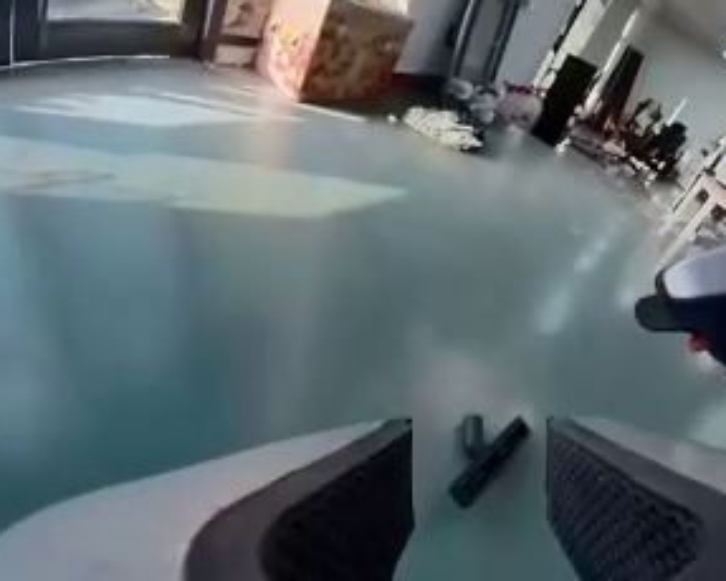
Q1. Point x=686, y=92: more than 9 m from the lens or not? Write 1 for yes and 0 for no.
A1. 0

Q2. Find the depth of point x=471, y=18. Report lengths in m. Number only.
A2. 1.984

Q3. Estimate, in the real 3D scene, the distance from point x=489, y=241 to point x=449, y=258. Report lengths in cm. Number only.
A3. 24.8

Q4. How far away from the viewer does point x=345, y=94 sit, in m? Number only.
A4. 1.799

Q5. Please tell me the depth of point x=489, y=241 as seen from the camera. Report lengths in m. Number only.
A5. 1.284

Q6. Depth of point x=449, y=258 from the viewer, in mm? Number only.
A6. 1136

